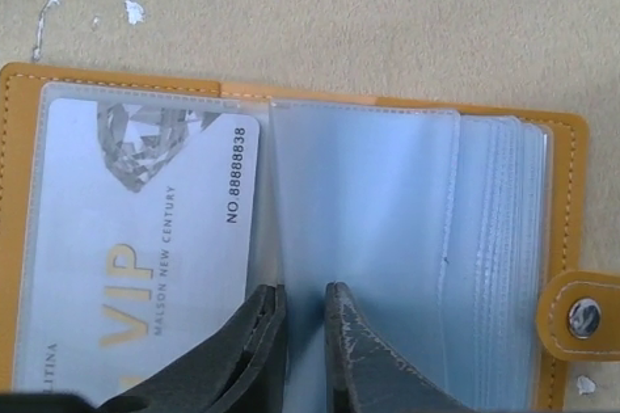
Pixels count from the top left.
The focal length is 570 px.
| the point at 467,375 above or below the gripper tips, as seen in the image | Below. |
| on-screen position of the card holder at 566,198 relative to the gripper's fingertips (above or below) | Above. |
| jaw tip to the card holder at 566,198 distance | 3 in. |
